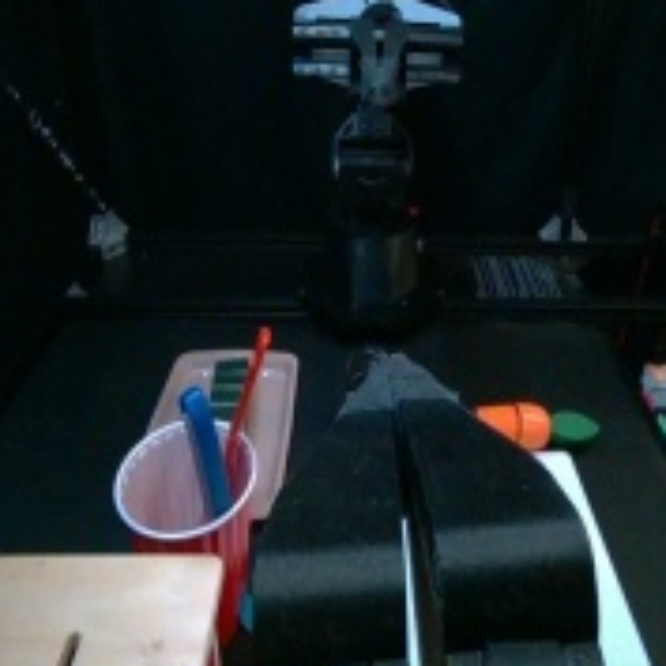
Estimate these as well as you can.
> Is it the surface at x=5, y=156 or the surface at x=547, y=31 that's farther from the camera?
The surface at x=547, y=31
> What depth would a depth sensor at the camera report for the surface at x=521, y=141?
Around 90.1 centimeters
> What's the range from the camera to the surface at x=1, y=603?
Around 35.0 centimeters
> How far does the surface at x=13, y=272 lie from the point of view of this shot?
Around 73.7 centimeters
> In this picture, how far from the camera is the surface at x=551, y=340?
Around 73.6 centimeters
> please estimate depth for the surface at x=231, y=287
Around 86.6 centimeters
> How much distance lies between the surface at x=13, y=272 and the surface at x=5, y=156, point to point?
Around 10.6 centimeters
